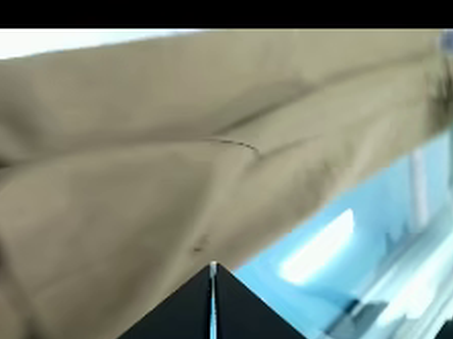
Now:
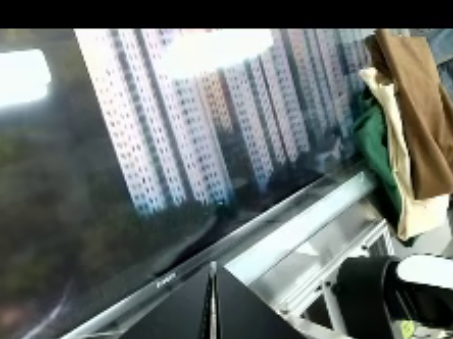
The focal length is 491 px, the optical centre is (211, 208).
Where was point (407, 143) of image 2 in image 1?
out of view
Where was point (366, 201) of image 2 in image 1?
out of view
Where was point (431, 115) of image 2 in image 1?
out of view
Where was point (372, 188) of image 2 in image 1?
out of view
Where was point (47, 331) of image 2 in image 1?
out of view
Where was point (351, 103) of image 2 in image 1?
out of view
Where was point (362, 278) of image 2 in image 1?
out of view
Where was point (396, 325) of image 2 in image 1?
out of view
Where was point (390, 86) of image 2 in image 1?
out of view
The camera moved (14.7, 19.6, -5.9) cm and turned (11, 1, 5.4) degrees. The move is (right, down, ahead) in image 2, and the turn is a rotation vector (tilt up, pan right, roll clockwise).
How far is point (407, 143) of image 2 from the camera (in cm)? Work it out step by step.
In image 1: out of view, so can't triangulate
Estimated depth ~ 90.9 cm
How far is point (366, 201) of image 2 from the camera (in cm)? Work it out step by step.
In image 1: out of view, so can't triangulate
Estimated depth ~ 85.7 cm
